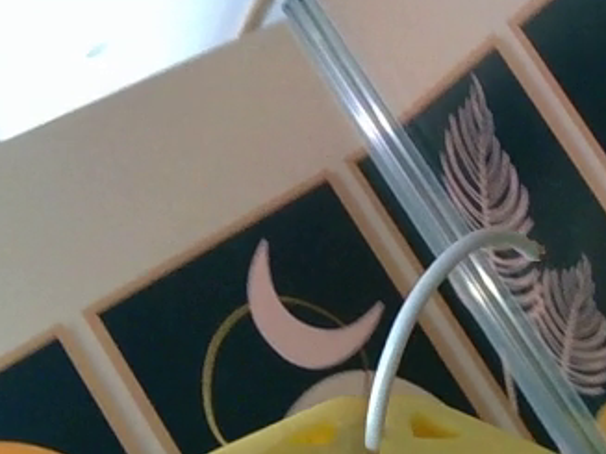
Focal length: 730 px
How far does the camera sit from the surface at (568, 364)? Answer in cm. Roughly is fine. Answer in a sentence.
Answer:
Judging by eye, the surface at (568, 364) is 88 cm from the camera.
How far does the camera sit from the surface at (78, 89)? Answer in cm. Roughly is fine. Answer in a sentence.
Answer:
Judging by eye, the surface at (78, 89) is 345 cm from the camera.
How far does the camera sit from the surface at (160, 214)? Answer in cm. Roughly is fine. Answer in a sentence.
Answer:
Judging by eye, the surface at (160, 214) is 83 cm from the camera.
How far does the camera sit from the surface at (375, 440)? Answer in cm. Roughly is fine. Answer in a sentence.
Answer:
Judging by eye, the surface at (375, 440) is 8 cm from the camera.
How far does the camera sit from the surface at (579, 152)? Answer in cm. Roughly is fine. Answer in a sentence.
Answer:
Judging by eye, the surface at (579, 152) is 69 cm from the camera.
